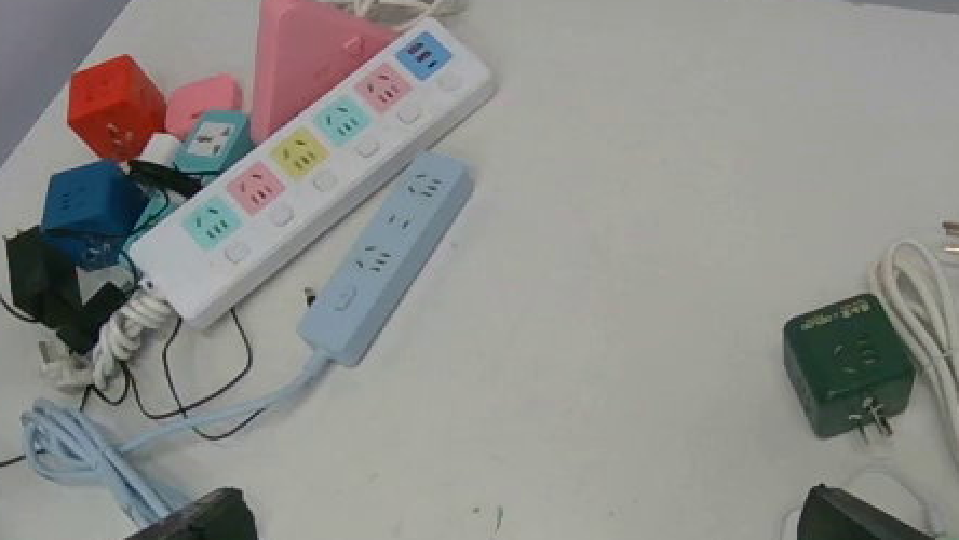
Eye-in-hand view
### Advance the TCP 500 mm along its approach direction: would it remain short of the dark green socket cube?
no

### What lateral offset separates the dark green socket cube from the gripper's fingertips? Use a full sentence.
The sideways correction needed to align the end effector with the dark green socket cube is 170 mm right.

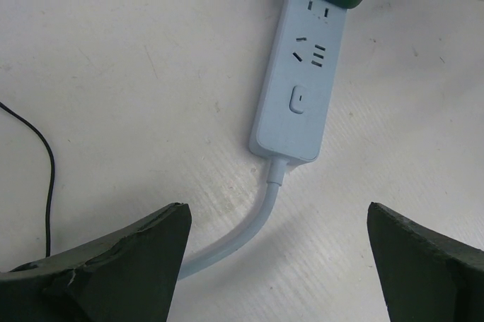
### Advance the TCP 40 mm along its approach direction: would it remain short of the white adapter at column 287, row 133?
yes

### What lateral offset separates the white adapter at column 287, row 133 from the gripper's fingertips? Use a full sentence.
The sideways correction needed to align the end effector with the white adapter at column 287, row 133 is 3 mm right.

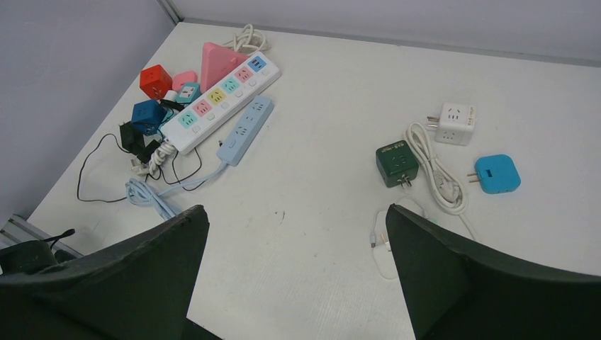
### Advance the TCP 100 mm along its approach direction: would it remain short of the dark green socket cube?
yes

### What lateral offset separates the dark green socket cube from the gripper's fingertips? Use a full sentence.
The sideways correction needed to align the end effector with the dark green socket cube is 162 mm right.

